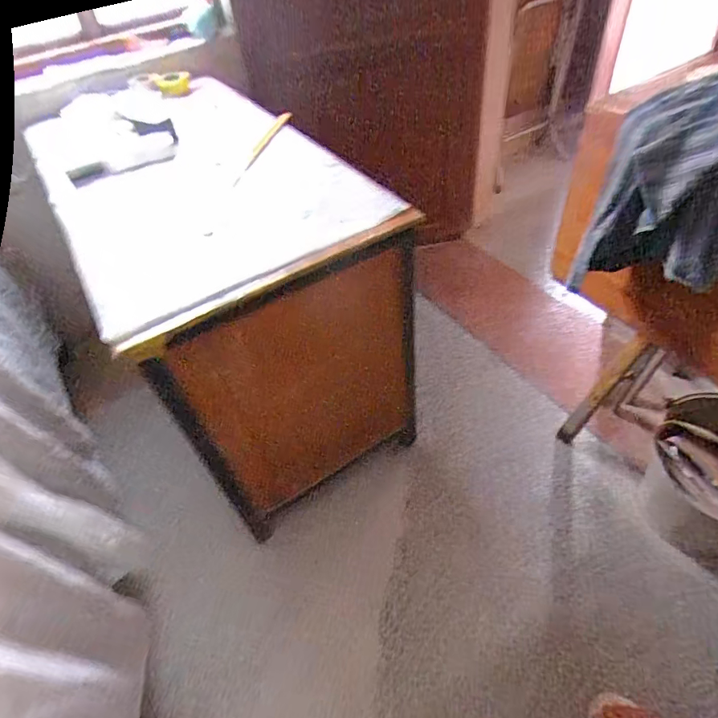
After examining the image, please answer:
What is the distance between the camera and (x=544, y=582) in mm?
1216

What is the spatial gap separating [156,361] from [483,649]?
1.011 m

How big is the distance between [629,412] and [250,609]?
128.5cm

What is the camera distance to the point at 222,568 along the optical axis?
1244 millimetres

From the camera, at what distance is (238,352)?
889 mm

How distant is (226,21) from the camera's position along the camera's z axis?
5.145ft

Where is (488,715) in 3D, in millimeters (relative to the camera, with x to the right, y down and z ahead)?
(292, 802, 1044)

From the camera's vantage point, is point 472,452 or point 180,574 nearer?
point 180,574

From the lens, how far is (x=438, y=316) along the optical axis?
6.019 feet

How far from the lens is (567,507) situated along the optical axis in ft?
4.403

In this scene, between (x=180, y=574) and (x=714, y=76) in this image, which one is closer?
(x=714, y=76)

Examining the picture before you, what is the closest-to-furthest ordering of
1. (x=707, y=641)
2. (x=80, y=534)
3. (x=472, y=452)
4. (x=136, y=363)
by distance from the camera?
(x=136, y=363)
(x=80, y=534)
(x=707, y=641)
(x=472, y=452)

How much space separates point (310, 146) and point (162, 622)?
1227 mm

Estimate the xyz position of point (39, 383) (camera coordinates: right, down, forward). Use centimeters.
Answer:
(-86.4, 6.6, 125.5)

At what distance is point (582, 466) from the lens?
141.9cm

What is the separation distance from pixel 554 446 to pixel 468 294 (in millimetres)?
682

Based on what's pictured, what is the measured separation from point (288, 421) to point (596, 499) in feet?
3.053

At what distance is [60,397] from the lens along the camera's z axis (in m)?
1.380

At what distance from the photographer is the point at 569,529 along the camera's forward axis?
129.9cm

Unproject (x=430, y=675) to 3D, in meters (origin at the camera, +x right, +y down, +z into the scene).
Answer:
(0.170, 0.751, 1.099)

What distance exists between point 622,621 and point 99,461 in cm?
140.7

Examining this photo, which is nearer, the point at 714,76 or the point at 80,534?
the point at 714,76

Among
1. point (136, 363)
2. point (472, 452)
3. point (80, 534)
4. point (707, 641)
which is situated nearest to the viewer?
point (136, 363)
